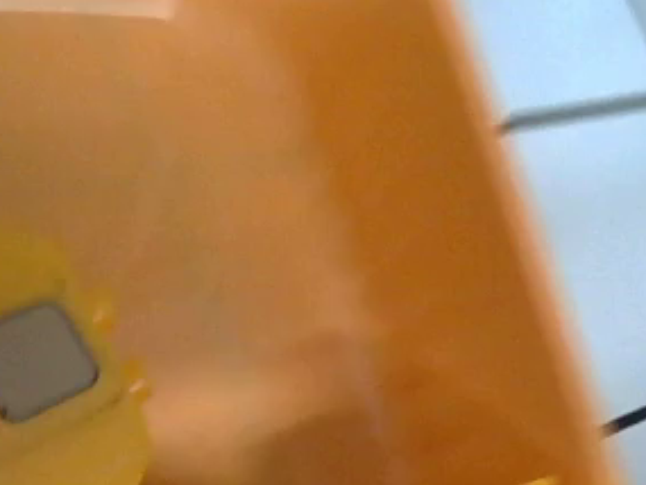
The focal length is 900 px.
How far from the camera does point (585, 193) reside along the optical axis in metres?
0.285

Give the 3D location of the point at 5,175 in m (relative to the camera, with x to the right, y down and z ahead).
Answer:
(-0.071, -0.014, 0.215)

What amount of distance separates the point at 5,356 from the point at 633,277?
0.631 ft

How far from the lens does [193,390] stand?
210mm

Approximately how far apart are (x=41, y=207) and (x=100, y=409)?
6.5 centimetres

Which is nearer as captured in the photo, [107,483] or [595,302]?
[107,483]

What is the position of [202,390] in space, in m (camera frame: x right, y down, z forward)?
(-0.028, 0.035, 0.211)

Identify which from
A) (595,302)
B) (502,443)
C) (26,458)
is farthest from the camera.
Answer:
(595,302)

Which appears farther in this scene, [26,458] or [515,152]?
[515,152]

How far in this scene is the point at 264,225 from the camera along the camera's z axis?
234 mm

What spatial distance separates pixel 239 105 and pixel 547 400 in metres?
0.116

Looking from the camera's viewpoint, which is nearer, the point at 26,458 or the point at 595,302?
the point at 26,458

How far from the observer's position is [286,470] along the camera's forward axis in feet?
0.689

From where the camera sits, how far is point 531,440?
185mm

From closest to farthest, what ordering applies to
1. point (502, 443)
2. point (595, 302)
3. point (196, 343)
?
point (502, 443) → point (196, 343) → point (595, 302)

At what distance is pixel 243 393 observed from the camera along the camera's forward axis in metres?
0.214

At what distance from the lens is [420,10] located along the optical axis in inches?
7.92

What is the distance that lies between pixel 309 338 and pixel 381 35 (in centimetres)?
7.4

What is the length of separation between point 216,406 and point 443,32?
98 mm

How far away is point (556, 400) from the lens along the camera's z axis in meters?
0.178

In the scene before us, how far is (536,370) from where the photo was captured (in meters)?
0.182

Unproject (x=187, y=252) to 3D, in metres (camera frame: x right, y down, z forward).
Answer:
(-0.032, 0.003, 0.224)

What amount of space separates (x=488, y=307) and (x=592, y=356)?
3.28 inches
